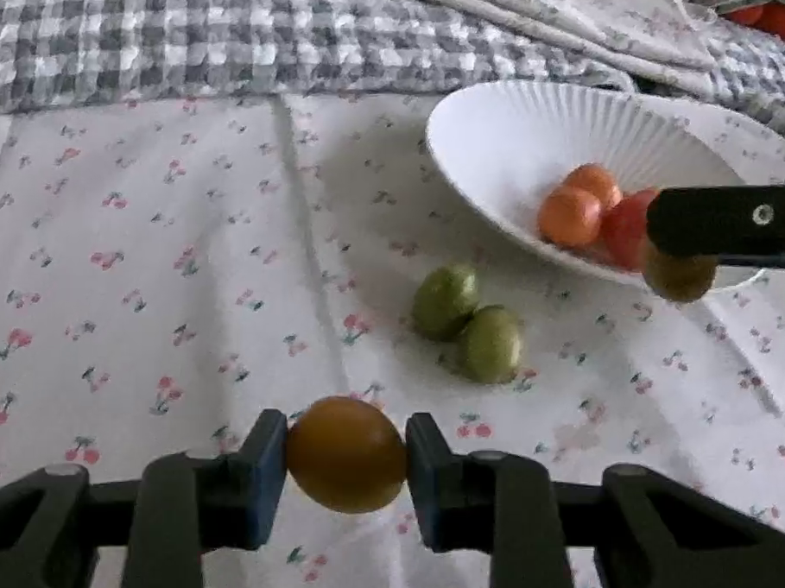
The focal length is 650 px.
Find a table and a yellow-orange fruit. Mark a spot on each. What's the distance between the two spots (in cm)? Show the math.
Table: at (10, 255), depth ≈ 30.1 cm
Yellow-orange fruit: at (347, 454), depth ≈ 14.0 cm
Difference in the image plane ≈ 18.2 cm
Depth difference = 30.1 - 14.0 = 16.1 cm
Total distance = sqrt(difference in the image plane^2 + depth difference^2) = sqrt(18.2^2 + 16.1^2) = 24.3 cm
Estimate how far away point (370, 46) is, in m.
0.46
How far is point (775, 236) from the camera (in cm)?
11.4
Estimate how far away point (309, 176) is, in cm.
36.8
